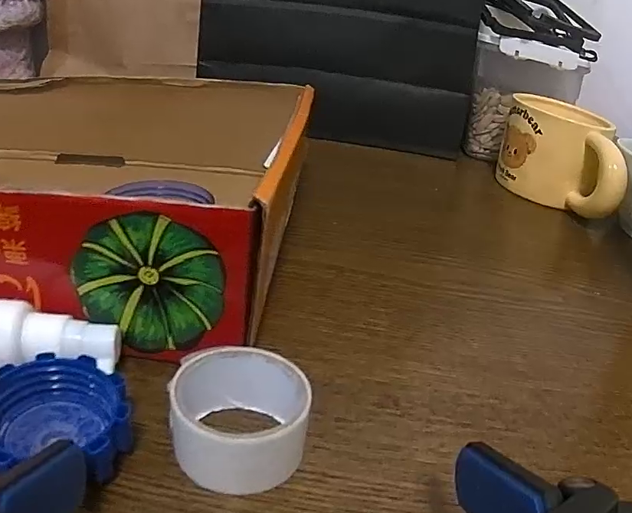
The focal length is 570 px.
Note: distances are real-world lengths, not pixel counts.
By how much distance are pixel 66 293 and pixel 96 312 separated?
1.4 cm

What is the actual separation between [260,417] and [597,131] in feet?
1.194

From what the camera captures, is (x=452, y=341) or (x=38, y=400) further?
(x=452, y=341)

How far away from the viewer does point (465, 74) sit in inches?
19.26

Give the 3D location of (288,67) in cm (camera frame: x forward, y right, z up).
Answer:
(51.0, -2.4, 17.6)

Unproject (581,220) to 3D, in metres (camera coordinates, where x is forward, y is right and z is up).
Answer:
(0.430, 0.217, 0.033)

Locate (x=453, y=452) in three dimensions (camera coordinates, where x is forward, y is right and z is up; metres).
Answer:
(0.195, 0.051, -0.071)

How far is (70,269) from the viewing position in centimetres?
19.8

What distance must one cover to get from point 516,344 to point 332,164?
251 millimetres

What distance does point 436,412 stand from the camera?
0.704 ft

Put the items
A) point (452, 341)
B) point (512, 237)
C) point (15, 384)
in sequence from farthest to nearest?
point (512, 237), point (452, 341), point (15, 384)

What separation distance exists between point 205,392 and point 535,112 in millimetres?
362

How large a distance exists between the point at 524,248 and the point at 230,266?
0.241 m

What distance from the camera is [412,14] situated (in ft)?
1.554

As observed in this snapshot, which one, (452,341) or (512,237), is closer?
(452,341)

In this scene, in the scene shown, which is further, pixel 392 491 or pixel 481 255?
pixel 481 255

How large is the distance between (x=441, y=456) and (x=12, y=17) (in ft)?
2.011

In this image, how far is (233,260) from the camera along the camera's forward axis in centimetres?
19.3

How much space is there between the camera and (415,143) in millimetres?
522

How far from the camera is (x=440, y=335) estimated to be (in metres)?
0.261

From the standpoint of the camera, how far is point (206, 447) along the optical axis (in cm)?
15.8

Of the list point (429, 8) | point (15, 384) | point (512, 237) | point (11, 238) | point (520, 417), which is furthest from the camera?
point (429, 8)

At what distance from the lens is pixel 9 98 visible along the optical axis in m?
0.397
